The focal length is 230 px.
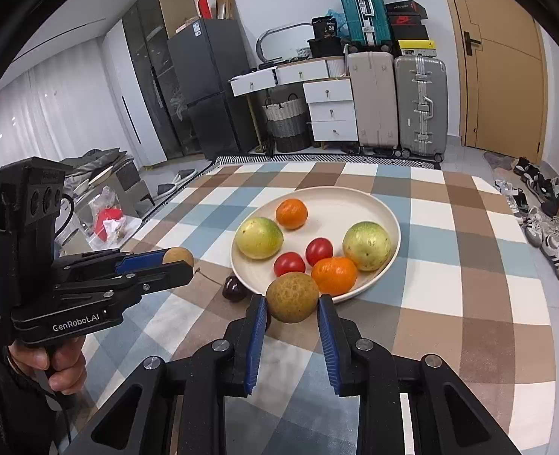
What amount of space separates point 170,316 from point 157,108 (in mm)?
3354

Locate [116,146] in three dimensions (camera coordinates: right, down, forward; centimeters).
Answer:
(-279.5, -144.0, 307.9)

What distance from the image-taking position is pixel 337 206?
357mm

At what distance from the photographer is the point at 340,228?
317 millimetres

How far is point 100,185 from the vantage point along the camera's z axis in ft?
3.69

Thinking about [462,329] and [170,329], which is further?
[170,329]

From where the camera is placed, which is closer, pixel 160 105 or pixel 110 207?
pixel 110 207

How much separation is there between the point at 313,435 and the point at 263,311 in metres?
0.13

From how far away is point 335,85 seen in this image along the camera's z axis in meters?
1.57

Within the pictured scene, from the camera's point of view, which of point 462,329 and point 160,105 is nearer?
point 462,329

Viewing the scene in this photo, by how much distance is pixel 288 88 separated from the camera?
2.05 meters

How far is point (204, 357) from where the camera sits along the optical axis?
0.07m

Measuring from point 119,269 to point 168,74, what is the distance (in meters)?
3.03

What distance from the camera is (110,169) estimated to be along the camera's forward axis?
1.18 meters

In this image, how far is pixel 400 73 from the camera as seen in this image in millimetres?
1235

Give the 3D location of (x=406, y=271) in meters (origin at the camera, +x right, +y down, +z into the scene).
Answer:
(0.148, 0.049, 0.237)

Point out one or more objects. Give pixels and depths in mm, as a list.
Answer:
- dark cherry [234, 286]: 258 mm

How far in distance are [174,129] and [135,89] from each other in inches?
41.65
